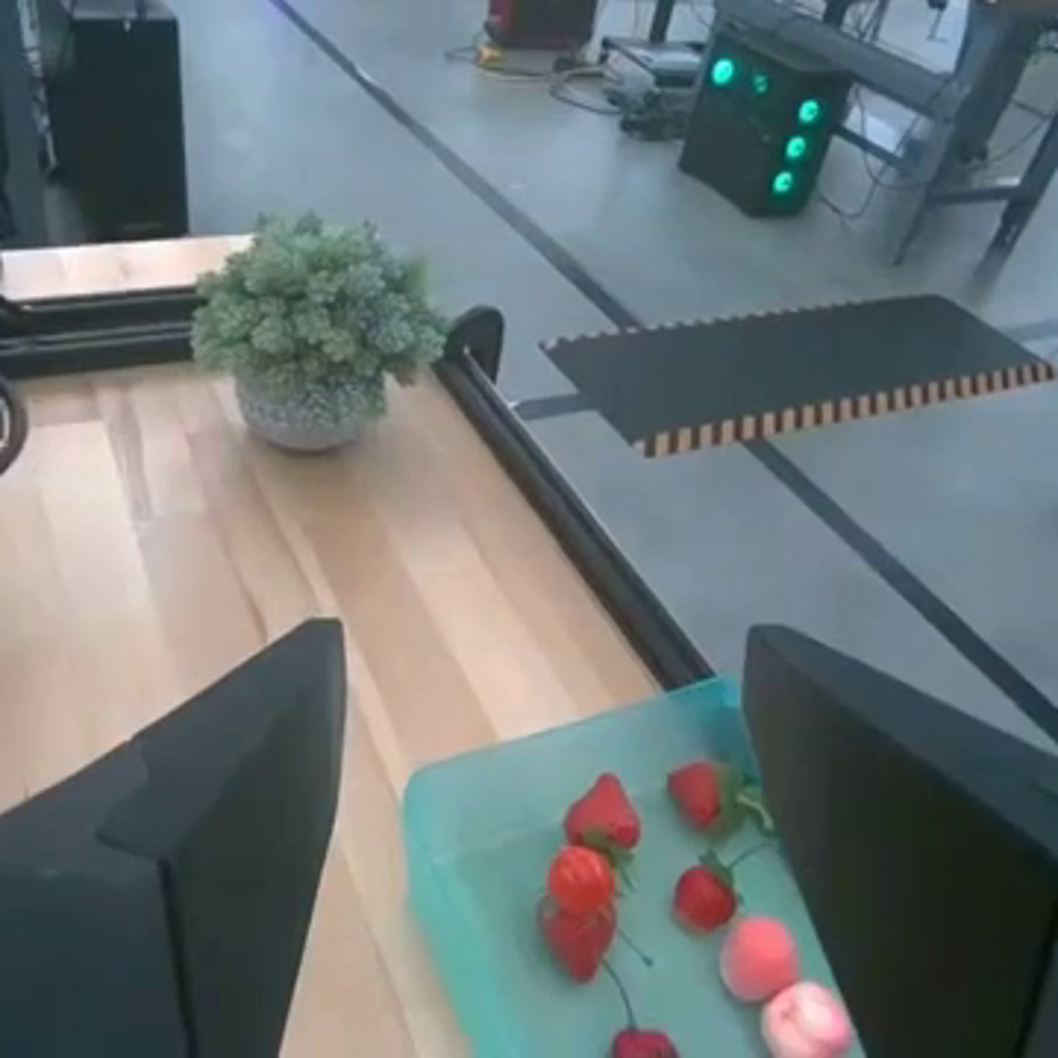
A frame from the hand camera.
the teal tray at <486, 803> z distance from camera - 41.0 cm
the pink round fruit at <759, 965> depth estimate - 38.1 cm
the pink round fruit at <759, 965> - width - 3.0 cm
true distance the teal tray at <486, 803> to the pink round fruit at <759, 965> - 12.6 cm
